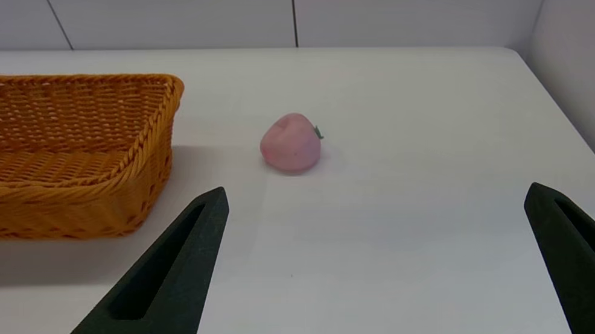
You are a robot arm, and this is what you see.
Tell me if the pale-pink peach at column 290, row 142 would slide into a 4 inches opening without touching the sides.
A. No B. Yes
B. Yes
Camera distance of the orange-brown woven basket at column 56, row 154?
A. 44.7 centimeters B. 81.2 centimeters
A. 44.7 centimeters
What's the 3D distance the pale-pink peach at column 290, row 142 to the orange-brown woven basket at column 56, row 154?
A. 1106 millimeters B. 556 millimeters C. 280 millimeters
C. 280 millimeters
